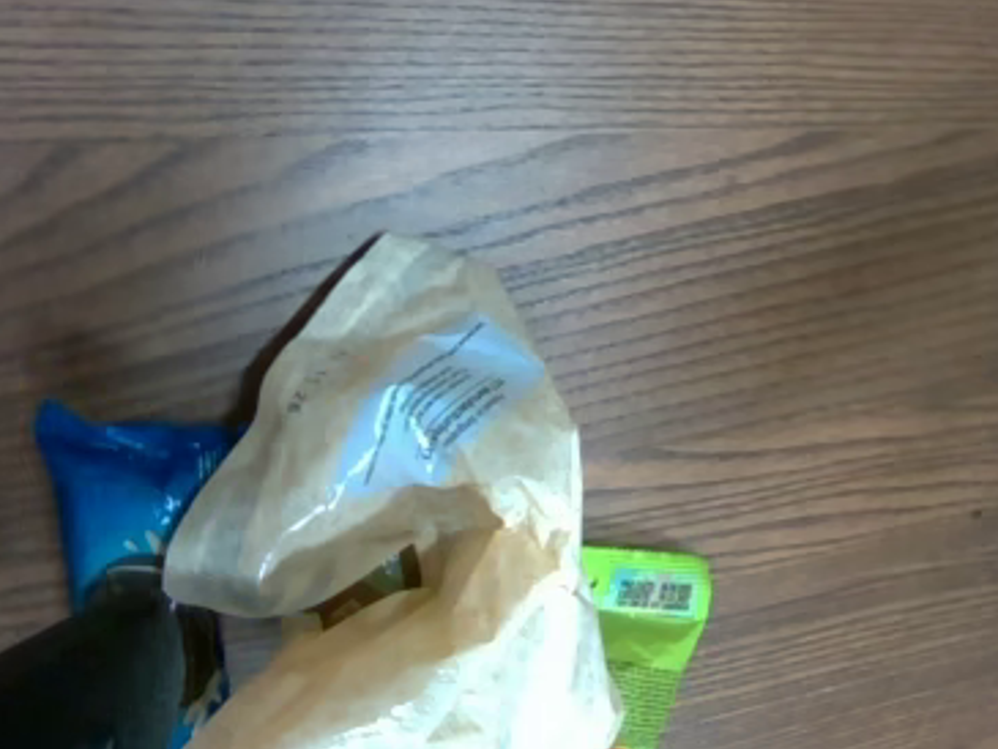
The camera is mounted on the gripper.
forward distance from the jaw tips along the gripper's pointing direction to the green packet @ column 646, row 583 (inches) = 7
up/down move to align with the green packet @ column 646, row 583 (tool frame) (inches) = down: 6
